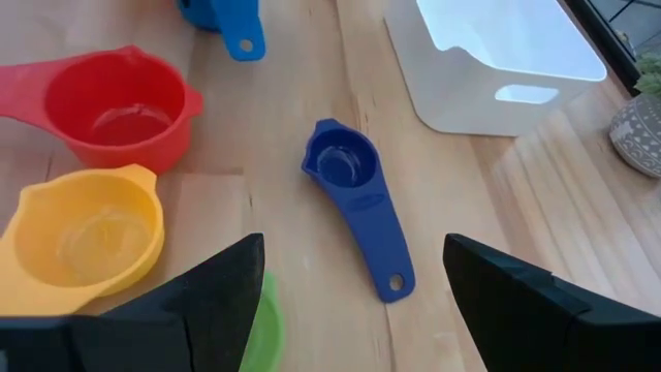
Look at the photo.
If the gripper needs to retreat from the red plastic cup, does it go right or left from the camera's viewpoint? right
To centre the red plastic cup in the photo, should the camera be panned left or right? left
